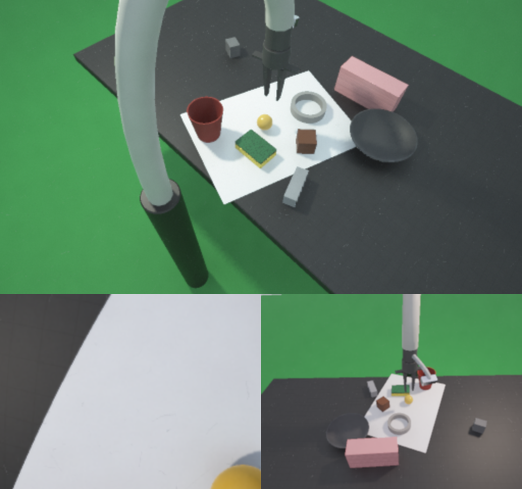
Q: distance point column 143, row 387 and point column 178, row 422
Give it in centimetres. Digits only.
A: 3.2
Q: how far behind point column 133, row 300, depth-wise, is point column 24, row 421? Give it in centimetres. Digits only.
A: 3.7
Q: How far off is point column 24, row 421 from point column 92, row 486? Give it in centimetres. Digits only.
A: 6.7
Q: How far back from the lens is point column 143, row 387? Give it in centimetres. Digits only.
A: 23.4
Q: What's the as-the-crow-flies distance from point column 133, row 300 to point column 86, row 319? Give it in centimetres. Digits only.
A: 3.2
